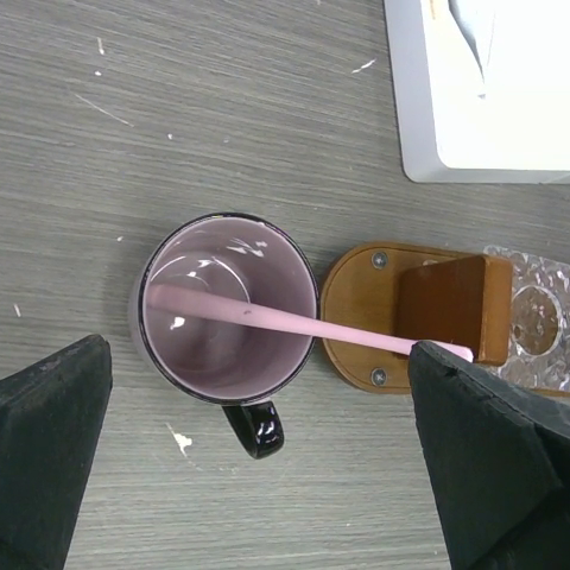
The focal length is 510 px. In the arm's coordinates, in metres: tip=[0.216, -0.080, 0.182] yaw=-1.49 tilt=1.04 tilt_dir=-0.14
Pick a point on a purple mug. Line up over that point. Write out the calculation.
Purple mug: pixel (227, 255)
Where the gripper would land: (168, 350)
Error right in the image ≈ 0.026 m
Error up in the image ≈ 0.051 m
Image right, in the arm's axes = (cos(yaw), sin(yaw)) = (cos(-1.49), sin(-1.49)) = (0.081, -0.997)
Image up, in the arm's axes = (-sin(yaw), cos(yaw)) = (0.997, 0.081)
Move = error right * image right + error up * image up = 0.026 * (0.081, -0.997) + 0.051 * (0.997, 0.081) = (0.053, -0.022) m
New position = tip + move = (0.216, -0.080) + (0.053, -0.022) = (0.269, -0.102) m
Length of the move = sqrt(0.053^2 + (-0.022)^2) = 0.057 m
Lined up already (within 0.02 m)? 0.057 >= 0.02, so no
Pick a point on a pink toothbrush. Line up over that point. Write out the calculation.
Pink toothbrush: pixel (184, 302)
Where the gripper would land: (168, 350)
Error right in the image ≈ 0.005 m
Error up in the image ≈ 0.026 m
Image right, in the arm's axes = (cos(yaw), sin(yaw)) = (cos(-1.49), sin(-1.49)) = (0.081, -0.997)
Image up, in the arm's axes = (-sin(yaw), cos(yaw)) = (0.997, 0.081)
Move = error right * image right + error up * image up = 0.005 * (0.081, -0.997) + 0.026 * (0.997, 0.081) = (0.026, -0.003) m
New position = tip + move = (0.216, -0.080) + (0.026, -0.003) = (0.242, -0.083) m
Length of the move = sqrt(0.026^2 + (-0.003)^2) = 0.026 m
Lined up already (within 0.02 m)? 0.026 >= 0.02, so no
